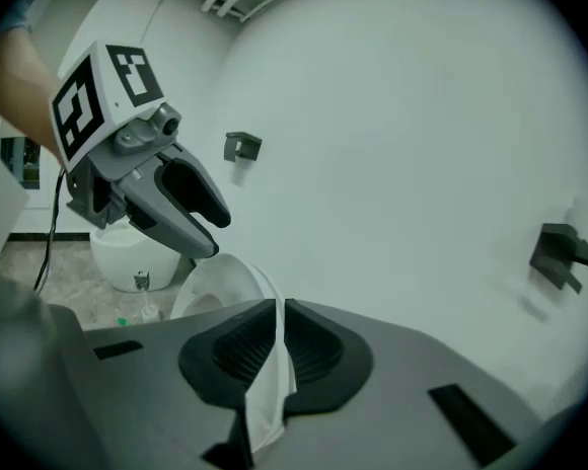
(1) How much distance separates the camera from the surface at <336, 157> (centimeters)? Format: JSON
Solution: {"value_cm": 43.1}
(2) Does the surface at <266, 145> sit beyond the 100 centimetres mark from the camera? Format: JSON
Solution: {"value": false}
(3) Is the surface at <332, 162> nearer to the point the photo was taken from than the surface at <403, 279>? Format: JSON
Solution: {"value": false}
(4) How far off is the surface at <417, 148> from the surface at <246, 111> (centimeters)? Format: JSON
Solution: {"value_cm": 85.5}
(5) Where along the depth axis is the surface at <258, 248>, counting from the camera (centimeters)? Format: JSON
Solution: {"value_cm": 66.1}
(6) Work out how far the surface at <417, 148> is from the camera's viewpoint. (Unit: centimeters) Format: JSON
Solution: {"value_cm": 29.8}
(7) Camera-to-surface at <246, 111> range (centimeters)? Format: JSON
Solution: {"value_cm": 69.1}
